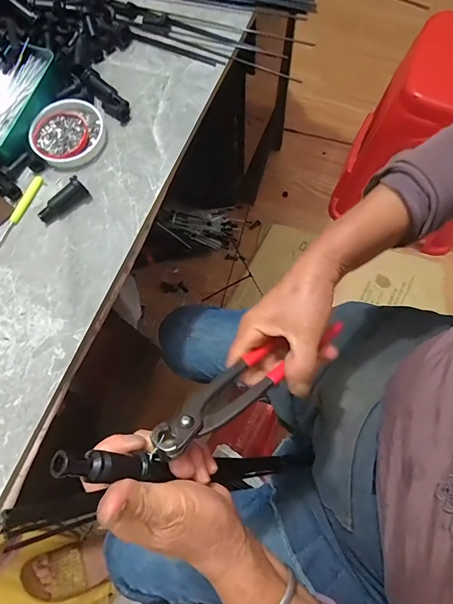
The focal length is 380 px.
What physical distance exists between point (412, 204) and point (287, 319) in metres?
0.148

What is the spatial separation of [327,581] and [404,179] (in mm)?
442

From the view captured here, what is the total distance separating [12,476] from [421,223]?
1.471ft

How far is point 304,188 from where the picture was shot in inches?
55.37

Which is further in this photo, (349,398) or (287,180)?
(287,180)

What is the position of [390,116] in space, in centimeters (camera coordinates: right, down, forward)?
(39.9, -44.9, 92.4)

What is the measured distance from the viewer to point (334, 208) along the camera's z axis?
1.376 metres

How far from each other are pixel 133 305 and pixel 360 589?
0.810 meters

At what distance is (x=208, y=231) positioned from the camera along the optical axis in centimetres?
128.8

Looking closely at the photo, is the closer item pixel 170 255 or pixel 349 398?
pixel 349 398

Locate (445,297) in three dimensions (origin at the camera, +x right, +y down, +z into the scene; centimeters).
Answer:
(72.7, -1.4, 126.2)

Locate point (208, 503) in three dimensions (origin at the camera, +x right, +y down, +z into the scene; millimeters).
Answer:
(-12, 133, 252)

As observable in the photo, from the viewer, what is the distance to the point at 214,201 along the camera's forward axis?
139.5 cm

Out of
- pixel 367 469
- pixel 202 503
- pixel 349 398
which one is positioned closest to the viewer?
pixel 202 503

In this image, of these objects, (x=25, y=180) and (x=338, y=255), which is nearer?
(x=338, y=255)

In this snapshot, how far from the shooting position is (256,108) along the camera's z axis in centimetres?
154.7

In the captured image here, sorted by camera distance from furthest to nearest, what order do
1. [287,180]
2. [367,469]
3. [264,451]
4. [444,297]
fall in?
1. [287,180]
2. [444,297]
3. [264,451]
4. [367,469]

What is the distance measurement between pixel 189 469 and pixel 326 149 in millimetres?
1471

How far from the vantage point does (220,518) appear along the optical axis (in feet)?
0.831

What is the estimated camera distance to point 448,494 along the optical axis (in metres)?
0.248

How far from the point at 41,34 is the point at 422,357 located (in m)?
0.616

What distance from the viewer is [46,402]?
0.386 meters

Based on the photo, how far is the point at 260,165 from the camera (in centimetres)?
137.7
